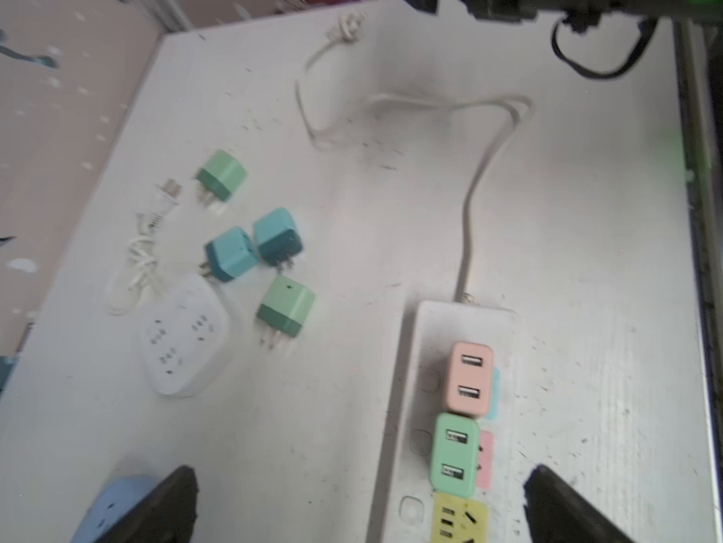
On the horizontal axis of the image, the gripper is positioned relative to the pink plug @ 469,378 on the left.
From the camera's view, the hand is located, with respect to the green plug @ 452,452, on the left.
